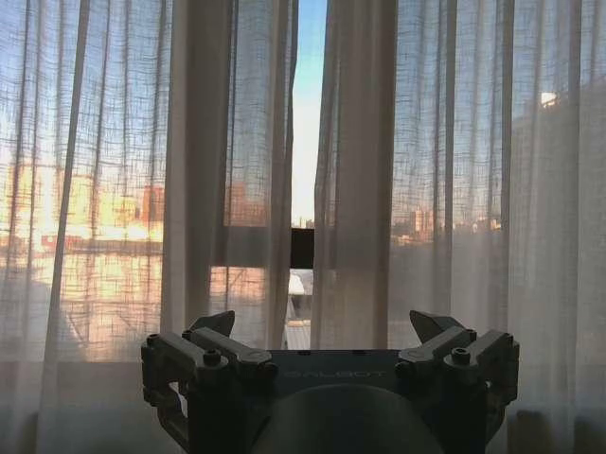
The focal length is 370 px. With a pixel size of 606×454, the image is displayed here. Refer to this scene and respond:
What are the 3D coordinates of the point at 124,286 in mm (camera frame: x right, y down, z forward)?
(-1265, 383, 2609)

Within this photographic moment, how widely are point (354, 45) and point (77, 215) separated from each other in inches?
89.68

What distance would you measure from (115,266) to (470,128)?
2.639 meters

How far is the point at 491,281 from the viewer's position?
2.474 meters

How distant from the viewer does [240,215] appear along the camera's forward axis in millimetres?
2575

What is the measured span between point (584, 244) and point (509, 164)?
2.458 feet

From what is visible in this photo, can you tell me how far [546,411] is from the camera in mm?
2457

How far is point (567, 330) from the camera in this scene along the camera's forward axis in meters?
2.486

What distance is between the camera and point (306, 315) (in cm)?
248.9

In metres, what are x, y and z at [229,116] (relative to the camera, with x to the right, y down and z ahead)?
(-0.523, -0.807, 2.607)

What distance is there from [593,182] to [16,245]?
4.021 m

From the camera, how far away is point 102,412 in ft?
7.966

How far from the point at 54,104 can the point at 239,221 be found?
1602 millimetres

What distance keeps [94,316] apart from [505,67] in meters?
3.306

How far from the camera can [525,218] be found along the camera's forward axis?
2.502 m

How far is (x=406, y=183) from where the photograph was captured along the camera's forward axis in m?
2.501

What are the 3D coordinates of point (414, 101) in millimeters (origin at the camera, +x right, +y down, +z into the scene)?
(745, -884, 2517)

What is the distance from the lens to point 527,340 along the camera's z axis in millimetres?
2467
